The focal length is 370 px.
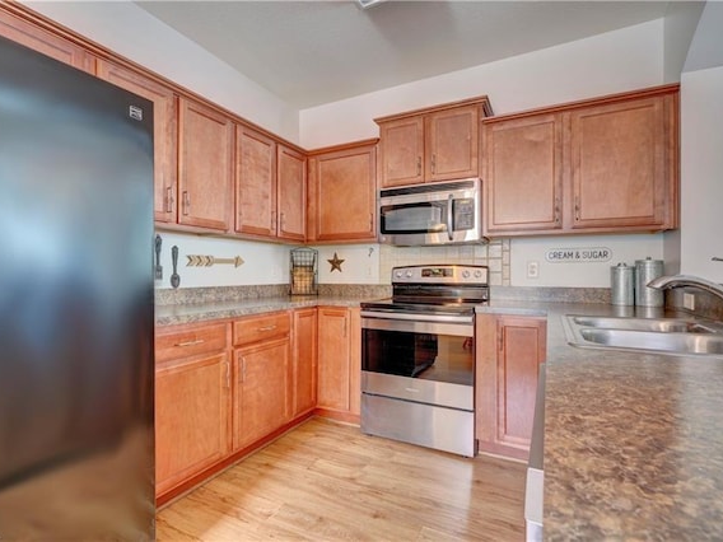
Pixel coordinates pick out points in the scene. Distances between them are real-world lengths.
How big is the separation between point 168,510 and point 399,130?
2647mm

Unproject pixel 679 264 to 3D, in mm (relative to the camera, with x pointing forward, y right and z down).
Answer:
(1961, 1680, -37)

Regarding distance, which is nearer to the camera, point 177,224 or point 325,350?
point 177,224

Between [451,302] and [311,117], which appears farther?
[311,117]

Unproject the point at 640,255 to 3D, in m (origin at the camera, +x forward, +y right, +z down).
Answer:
(2.37, 1.79, -0.10)

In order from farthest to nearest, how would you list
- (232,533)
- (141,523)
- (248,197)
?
1. (248,197)
2. (232,533)
3. (141,523)

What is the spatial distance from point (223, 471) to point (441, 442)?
1284mm

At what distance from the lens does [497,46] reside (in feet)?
8.39

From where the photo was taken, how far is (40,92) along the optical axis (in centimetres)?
103

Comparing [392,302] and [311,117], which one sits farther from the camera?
[311,117]

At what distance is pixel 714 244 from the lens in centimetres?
184

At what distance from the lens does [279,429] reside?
96.3 inches

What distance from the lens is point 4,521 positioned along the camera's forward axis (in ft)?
3.20

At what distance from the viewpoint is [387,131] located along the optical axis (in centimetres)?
276

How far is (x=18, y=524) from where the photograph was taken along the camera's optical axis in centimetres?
100

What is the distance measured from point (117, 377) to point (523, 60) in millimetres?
3093

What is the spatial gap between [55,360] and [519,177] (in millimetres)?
2488

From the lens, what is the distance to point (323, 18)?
7.41 feet

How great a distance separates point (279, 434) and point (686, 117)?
9.85 feet

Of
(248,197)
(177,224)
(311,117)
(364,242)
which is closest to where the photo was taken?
(177,224)

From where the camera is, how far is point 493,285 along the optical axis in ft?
8.96

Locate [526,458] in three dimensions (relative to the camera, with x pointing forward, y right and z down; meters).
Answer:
(2.16, 0.96, 1.10)

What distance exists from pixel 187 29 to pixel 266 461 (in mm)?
2723
